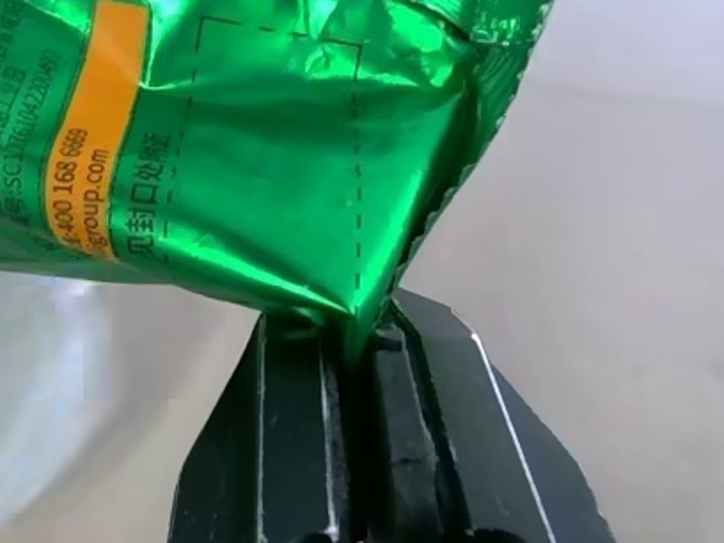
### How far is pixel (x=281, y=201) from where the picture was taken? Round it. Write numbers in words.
Eight centimetres

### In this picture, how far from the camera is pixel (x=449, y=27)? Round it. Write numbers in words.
Eight centimetres

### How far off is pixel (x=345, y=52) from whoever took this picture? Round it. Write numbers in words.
Eight centimetres

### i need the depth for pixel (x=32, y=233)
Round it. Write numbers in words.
Eight centimetres

